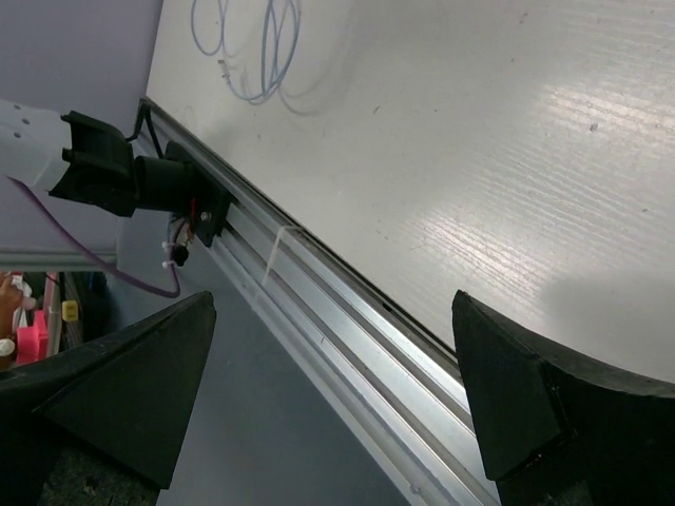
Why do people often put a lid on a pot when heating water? A lid keeps the heat in, so the water boils sooner.
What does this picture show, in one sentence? It shows a robot gripper's view of a pale tabletop edged by a metal rail, with a mechanical arm on the left and a coiled cable on the table.
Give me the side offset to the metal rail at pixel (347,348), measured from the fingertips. 0.6 cm right
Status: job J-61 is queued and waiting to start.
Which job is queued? J-61
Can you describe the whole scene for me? A pale tabletop fills the upper right, with a silver metal rail running diagonally along its edge and a loose coil of light-coloured cable near the top. A white and black mechanical arm with a purple cable is on the left, by the rail. Two dark gripper fingers reach in from the bottom, and some colourful items are visible at the lower left.
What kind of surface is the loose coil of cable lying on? A pale, shiny tabletop
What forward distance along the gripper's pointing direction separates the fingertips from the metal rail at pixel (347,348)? 6.0 cm
